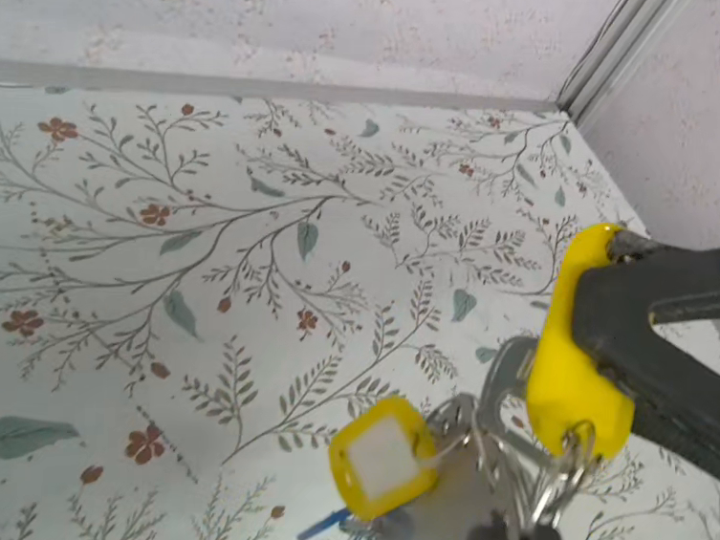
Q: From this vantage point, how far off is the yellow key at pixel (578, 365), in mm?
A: 127 millimeters
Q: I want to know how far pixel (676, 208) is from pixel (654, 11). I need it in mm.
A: 210 millimeters
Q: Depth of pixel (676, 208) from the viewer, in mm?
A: 667 millimeters
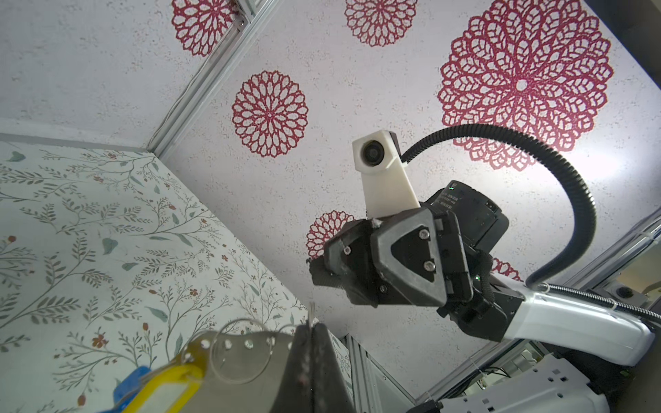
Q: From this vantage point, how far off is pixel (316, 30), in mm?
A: 585 millimeters
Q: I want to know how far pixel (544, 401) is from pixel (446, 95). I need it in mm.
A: 569 millimeters
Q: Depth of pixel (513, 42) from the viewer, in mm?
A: 546 millimeters
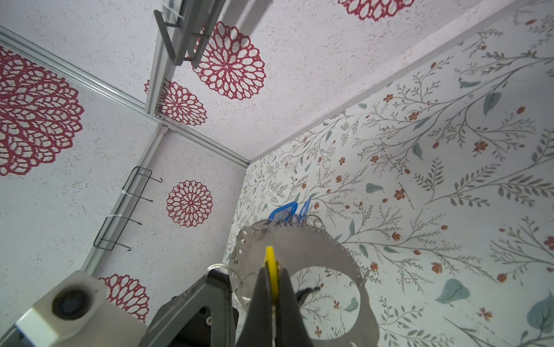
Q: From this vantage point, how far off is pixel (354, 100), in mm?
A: 475 millimeters
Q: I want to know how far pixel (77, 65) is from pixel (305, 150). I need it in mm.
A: 758 millimeters
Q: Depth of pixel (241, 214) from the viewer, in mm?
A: 730 millimeters
